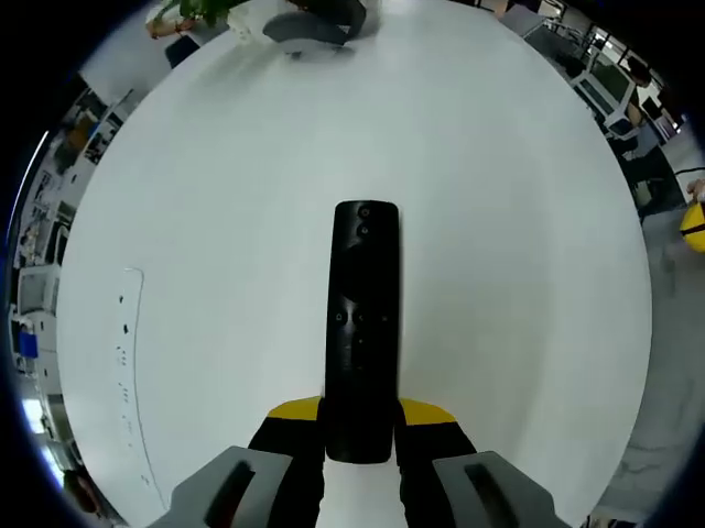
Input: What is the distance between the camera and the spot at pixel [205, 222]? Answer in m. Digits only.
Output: 0.152
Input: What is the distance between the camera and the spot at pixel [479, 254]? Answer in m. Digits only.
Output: 0.138
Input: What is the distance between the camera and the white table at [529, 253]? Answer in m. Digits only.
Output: 0.136
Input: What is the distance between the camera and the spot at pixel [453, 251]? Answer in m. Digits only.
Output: 0.139
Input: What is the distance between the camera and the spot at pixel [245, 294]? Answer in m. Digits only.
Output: 0.140
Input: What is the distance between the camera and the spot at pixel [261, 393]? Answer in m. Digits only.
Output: 0.128
